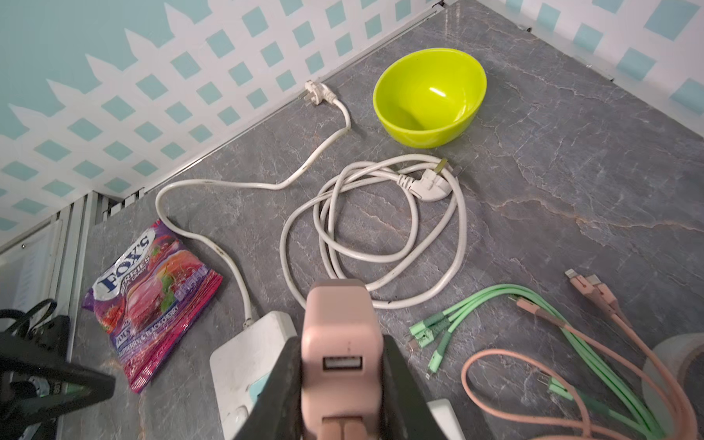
**Question:** distance camera the pink plug at (338, 319)
(A) 14.9 cm
(B) 5.1 cm
(C) 8.7 cm
(D) 25.6 cm
**Answer:** C

**Question:** In this photo, does the spot at pixel (244, 62) lie less than 90 cm from the point the shot was taken from?
(A) Yes
(B) No
**Answer:** A

**Question:** Determine whether the spot at pixel (434, 258) or the spot at pixel (318, 179) is closer to the camera.
(A) the spot at pixel (318, 179)
(B) the spot at pixel (434, 258)
**Answer:** B

**Question:** how about the spot at pixel (384, 167), is it farther than 18 cm from the camera
(A) Yes
(B) No
**Answer:** A

